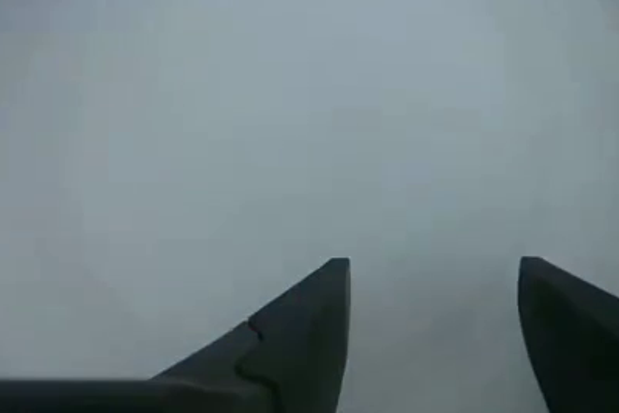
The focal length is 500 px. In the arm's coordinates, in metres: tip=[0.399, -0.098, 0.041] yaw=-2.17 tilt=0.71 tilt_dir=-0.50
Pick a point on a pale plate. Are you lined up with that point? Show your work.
Pale plate: pixel (273, 111)
Going straight down, the gripper lands at: (433, 304)
Gap right in the picture ≈ -0.055 m
Gap up in the picture ≈ 0.069 m
Picture right, in the arm's axes = (cos(yaw), sin(yaw)) = (cos(-2.17), sin(-2.17)) = (-0.564, -0.826)
Picture up, in the arm's axes = (-sin(yaw), cos(yaw)) = (0.826, -0.564)
Move = gap right × picture right + gap up × picture up = -0.055 × (-0.564, -0.826) + 0.069 × (0.826, -0.564) = (0.088, 0.007) m
Target = tip + move = (0.399, -0.098) + (0.088, 0.007) = (0.487, -0.091) m
Distance to move = √(0.088² + 0.007²) = 0.088 m
Lined up (within 0.02 m)? 0.088 ≥ 0.02, so no
